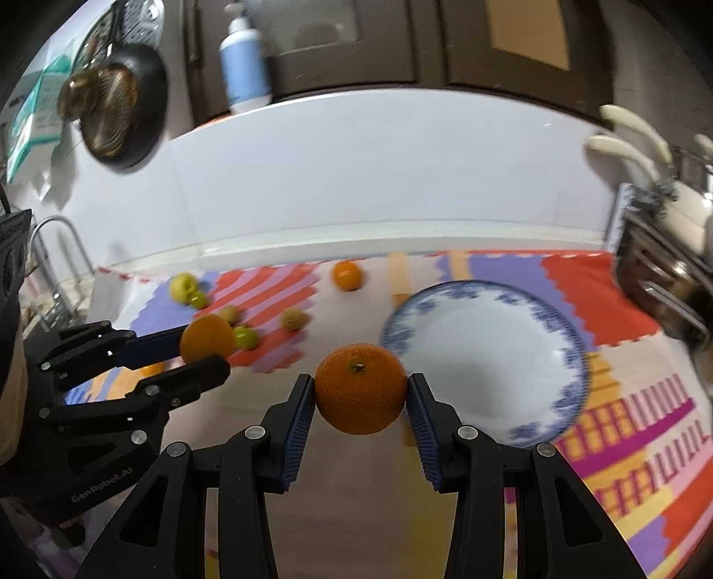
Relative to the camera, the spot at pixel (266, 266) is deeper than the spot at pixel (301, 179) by 6.7 cm.
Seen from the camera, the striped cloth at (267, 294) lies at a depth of 36.7 cm.
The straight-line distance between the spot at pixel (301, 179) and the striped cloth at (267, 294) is 16.4 cm.
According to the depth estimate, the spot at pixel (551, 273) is 33.9 cm from the camera.
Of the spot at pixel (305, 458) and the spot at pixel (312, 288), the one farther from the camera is the spot at pixel (312, 288).
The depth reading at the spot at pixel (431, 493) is 15.8 cm.
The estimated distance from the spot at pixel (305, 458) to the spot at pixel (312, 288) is 22.9 cm.
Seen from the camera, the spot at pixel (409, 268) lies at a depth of 37.2 cm.
